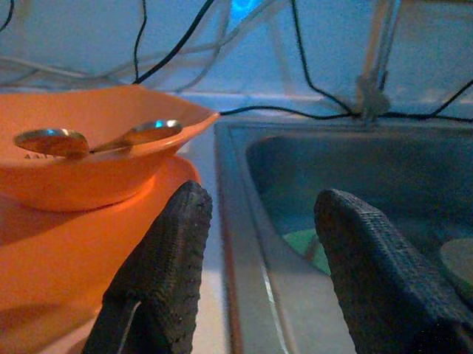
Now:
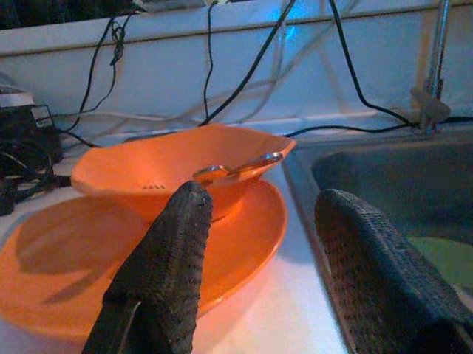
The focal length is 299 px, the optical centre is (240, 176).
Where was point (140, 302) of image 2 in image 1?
on the gripper
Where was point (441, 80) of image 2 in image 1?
[386, 72]
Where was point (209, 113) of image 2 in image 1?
[139, 75]
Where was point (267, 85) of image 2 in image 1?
[209, 52]
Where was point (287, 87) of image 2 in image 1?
[231, 58]
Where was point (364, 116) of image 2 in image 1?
[309, 101]
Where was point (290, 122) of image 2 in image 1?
[233, 98]
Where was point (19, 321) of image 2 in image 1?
out of view
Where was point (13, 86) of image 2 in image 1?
out of view
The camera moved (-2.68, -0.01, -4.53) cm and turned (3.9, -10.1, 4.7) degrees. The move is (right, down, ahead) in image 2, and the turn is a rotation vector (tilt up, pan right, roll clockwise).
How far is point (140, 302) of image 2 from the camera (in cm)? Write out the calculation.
Same point in image 1: it moves with the camera, so can't triangulate
Estimated depth: about 5.7 cm
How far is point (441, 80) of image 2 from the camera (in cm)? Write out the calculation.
Same point in image 1: (386, 72)
Lens distortion: small
With the camera's turn undone = (386, 72) rotated by (-3.9, 10.1, -4.7) degrees = (444, 70)
Parallax in y = 70 - 80 = -10 px
Pixels from centre = 70 - 176 = -106 px
Depth = (focal length * move down - pixels from centre * move ahead) / parallax = (299 * (-0.01) - (-106) * (-4.53)) / (-10) = (-2.99 - 480.18) / (-10) = -483.17 / (-10) = 48.3 cm
